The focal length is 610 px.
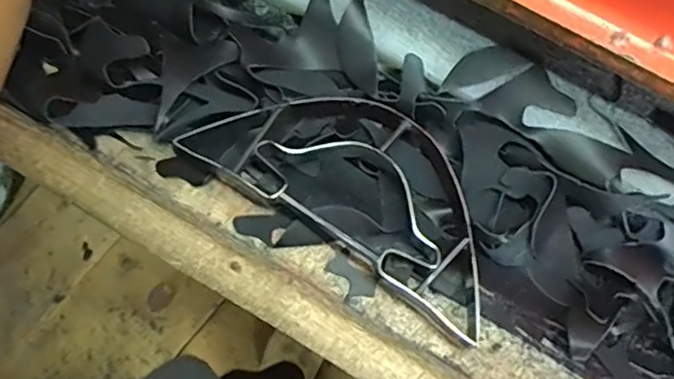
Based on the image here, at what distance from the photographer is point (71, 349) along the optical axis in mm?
1298

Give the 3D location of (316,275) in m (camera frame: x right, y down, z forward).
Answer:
(-0.016, 0.067, 0.474)

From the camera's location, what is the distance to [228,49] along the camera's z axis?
495 mm

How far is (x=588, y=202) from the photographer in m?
0.46

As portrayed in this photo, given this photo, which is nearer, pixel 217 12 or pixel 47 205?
pixel 217 12

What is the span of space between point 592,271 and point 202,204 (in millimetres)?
311

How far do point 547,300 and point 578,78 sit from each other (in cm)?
17.8

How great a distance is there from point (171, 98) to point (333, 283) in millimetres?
194

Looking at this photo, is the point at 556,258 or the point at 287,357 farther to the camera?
the point at 287,357

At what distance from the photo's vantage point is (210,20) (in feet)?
1.77

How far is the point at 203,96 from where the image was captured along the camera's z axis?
0.49 meters

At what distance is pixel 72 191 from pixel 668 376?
46.3 cm

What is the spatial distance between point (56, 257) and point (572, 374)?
1.16 metres

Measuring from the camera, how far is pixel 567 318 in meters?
0.46

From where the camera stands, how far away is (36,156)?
45.1 cm

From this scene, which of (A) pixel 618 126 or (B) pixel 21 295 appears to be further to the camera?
(B) pixel 21 295

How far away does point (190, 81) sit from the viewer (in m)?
0.48

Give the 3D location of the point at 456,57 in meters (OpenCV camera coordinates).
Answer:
(0.096, -0.106, 0.489)

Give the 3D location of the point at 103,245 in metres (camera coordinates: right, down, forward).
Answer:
(-0.515, 0.125, 1.343)

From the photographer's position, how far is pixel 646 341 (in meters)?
0.47

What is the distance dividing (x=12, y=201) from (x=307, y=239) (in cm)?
110.7
